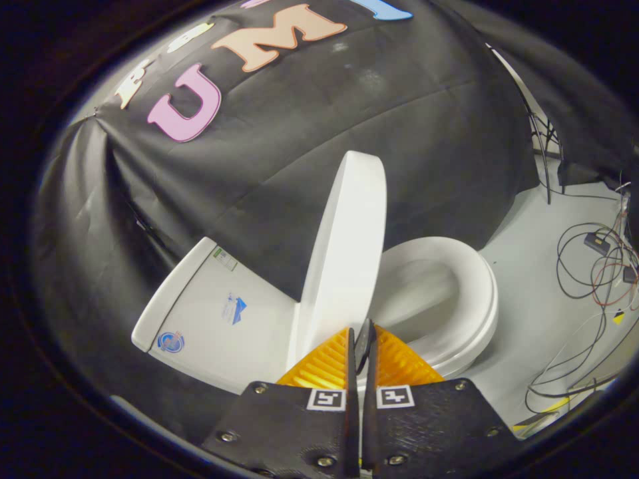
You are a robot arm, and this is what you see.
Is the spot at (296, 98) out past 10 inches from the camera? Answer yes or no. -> no
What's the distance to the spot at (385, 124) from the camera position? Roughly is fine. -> 0.16 meters
